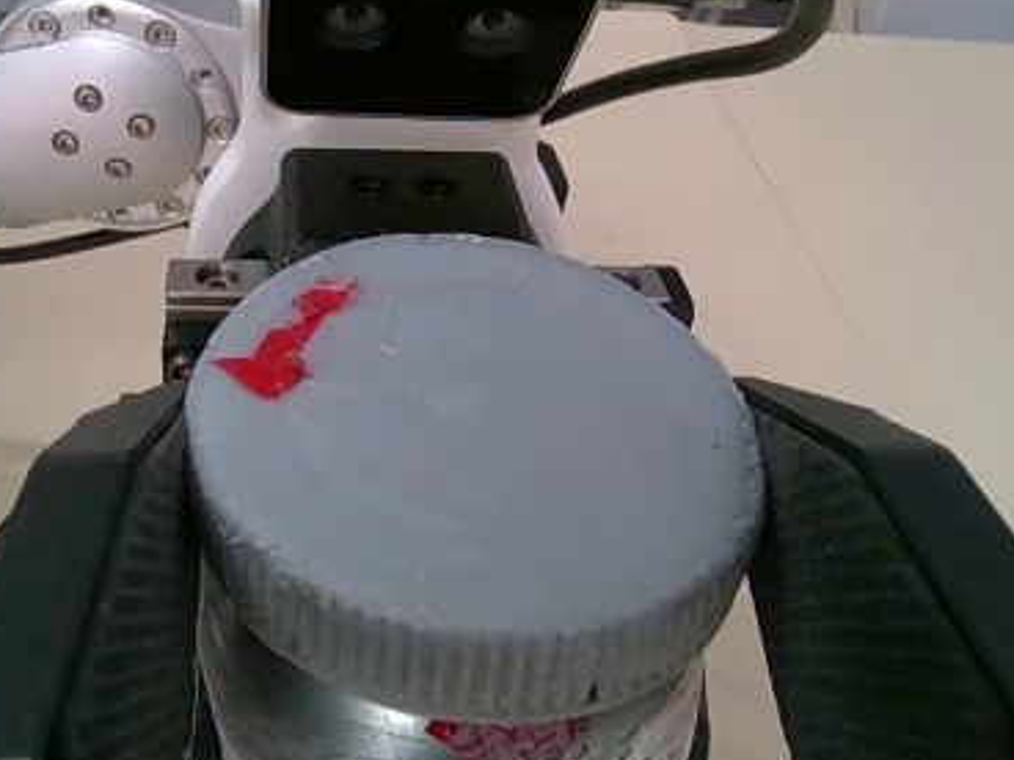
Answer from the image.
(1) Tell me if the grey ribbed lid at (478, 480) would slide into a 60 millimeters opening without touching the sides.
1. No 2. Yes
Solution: 2
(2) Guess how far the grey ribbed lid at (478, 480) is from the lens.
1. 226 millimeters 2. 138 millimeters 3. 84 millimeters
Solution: 3
